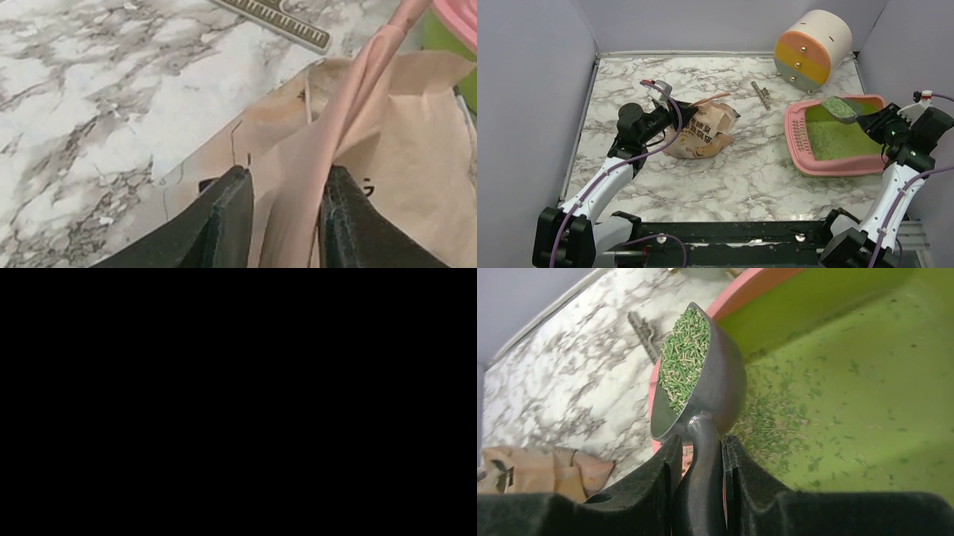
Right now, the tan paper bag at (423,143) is 5.7 cm from the gripper tips.
